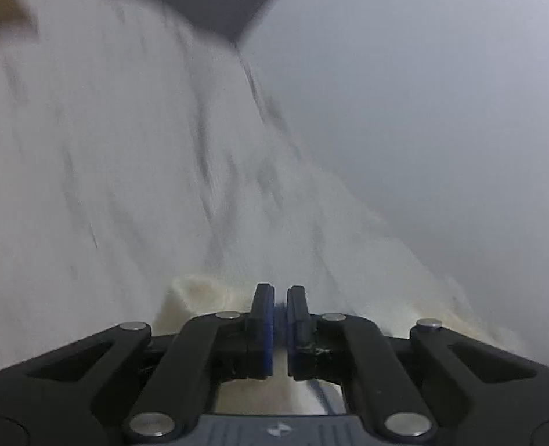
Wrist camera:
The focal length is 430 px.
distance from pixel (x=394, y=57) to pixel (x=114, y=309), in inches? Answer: 45.2 inches.
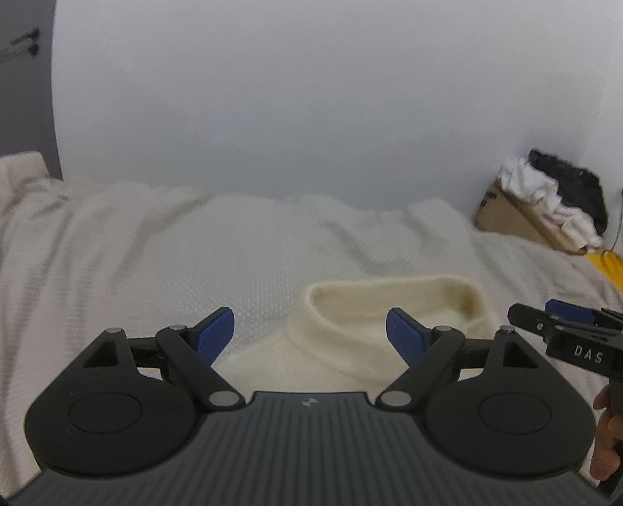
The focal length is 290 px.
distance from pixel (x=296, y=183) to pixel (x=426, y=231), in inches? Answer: 19.3 inches.
